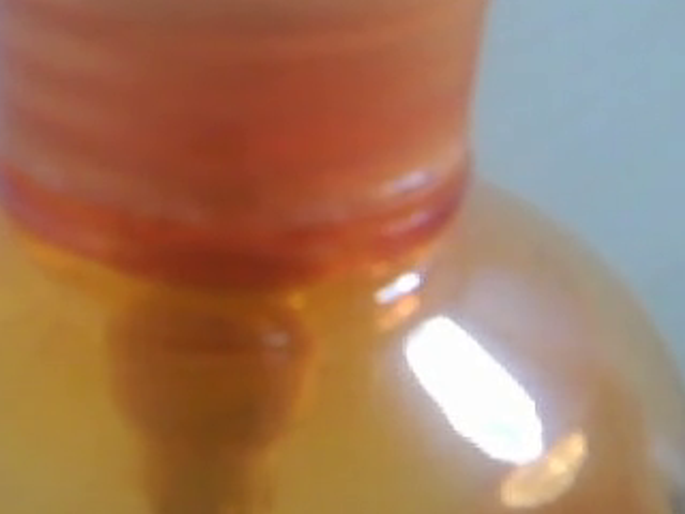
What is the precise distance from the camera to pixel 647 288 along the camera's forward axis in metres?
0.352

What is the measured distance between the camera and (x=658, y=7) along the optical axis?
47.8cm

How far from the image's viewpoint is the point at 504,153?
0.437 meters

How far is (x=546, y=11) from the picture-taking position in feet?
1.657

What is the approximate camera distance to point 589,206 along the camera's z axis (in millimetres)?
392

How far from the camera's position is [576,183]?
0.407 meters

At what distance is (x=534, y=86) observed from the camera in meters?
0.465
